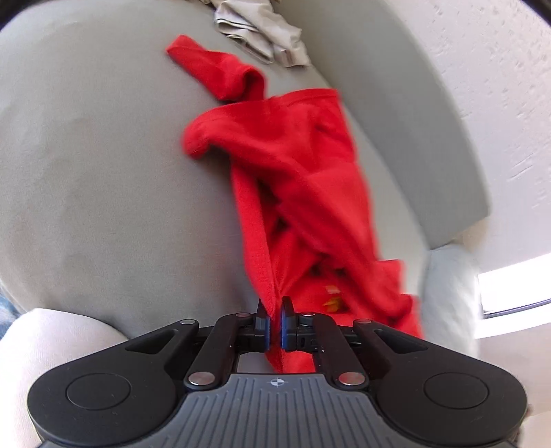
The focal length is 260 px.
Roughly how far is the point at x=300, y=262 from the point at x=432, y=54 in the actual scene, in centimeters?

About 69.2 centimeters

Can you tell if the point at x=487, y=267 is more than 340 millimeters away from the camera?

Yes

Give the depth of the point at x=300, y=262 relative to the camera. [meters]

About 0.194 meters

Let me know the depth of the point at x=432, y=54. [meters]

About 0.445 meters

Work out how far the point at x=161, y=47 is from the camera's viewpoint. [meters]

About 0.174 meters

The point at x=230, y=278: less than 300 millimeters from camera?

Yes

